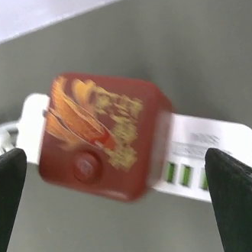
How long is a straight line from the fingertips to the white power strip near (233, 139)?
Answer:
7.4 cm
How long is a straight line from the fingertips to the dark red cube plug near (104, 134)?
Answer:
1.8 cm
